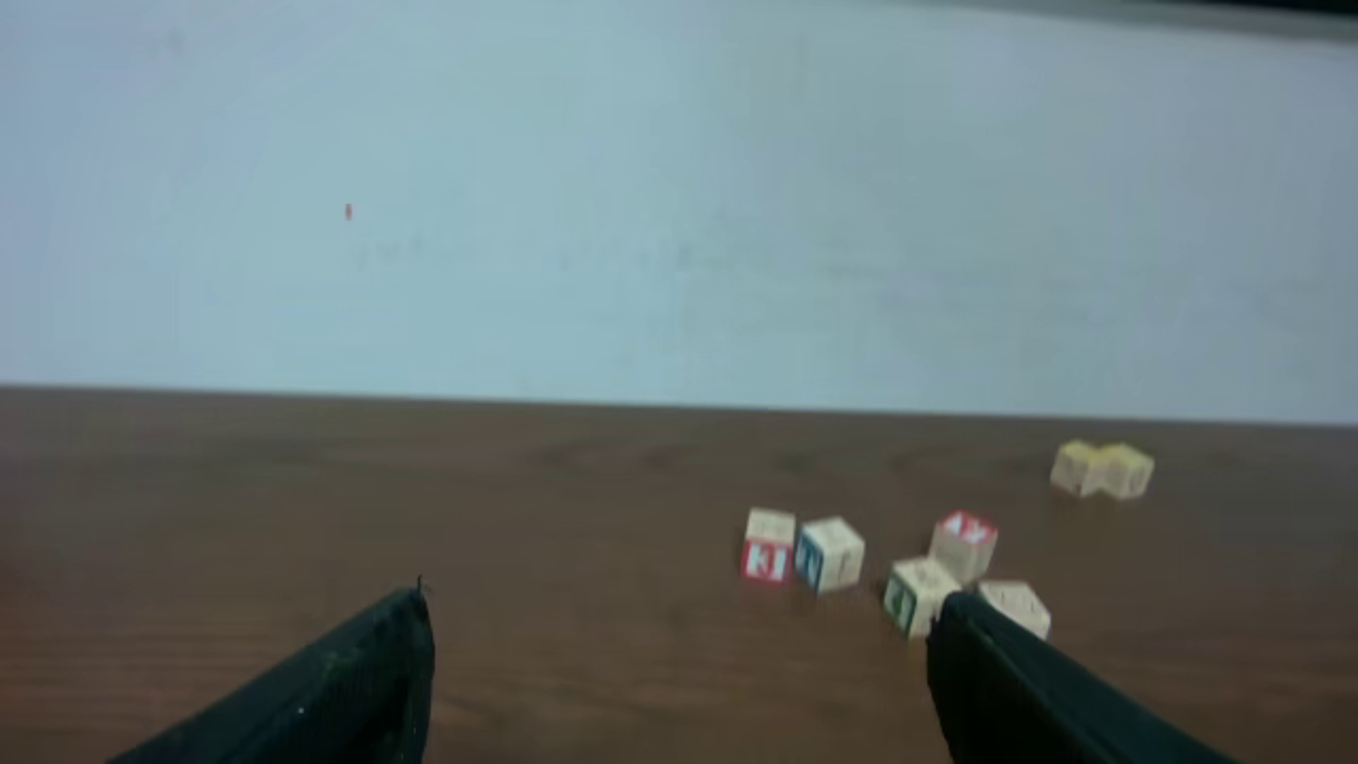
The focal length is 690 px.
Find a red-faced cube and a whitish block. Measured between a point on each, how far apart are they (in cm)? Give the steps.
Red-faced cube: at (771, 529), depth: about 42.9 cm
Whitish block: at (921, 584), depth: about 39.1 cm
Difference in the image plane: about 8.5 cm
Depth difference = 42.9 - 39.1 = 3.8 cm
Total distance = sqrt(difference in the image plane^2 + depth difference^2) = sqrt(8.5^2 + 3.8^2) = 9.3 cm
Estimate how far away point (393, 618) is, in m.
0.085
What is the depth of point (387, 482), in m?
0.501
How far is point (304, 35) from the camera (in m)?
0.498
